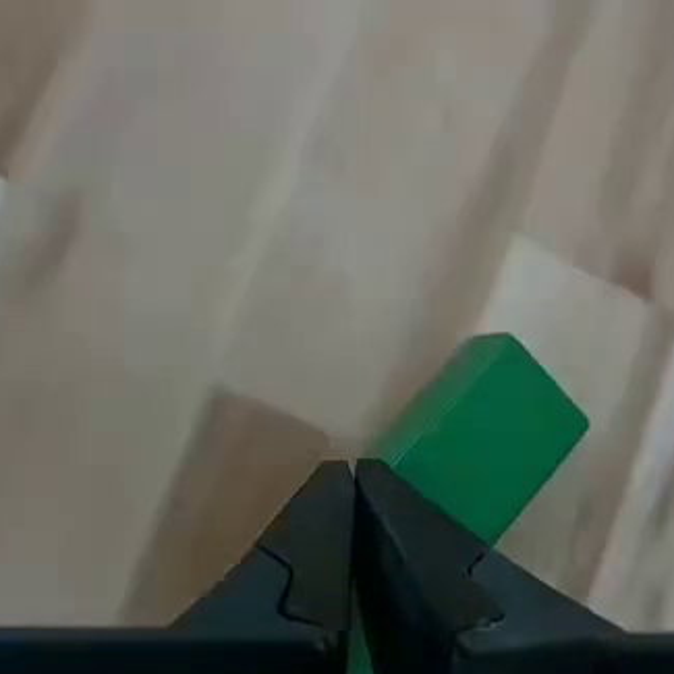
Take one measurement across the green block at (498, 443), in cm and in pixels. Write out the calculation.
Actual size ≈ 2.5 cm
Endpoints: (430, 386), (544, 482)
Apparent size = √((544 − 430)² + (482 − 386)²) = 149 px
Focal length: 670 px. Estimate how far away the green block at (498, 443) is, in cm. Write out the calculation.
Distance = focal length × actual size ÷ apparent size = 670 × 2.5 ÷ 149 = 11.2 cm
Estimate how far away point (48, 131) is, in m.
0.11
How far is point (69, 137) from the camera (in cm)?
10.9
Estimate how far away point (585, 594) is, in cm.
13.3
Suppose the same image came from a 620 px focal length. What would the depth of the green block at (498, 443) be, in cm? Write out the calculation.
Distance = focal length × actual size ÷ apparent size = 620 × 2.5 ÷ 149 = 10.4 cm
